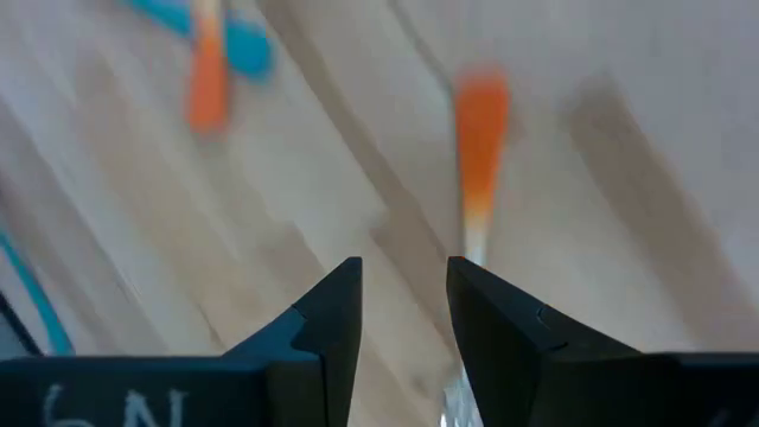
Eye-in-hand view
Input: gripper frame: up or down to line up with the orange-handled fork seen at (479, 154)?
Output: up
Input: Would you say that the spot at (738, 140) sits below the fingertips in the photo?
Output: no
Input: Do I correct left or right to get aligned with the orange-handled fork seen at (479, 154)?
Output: right
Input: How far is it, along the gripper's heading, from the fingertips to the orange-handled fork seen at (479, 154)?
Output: 4.1 centimetres
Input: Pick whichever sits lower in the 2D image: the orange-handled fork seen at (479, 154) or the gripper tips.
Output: the gripper tips
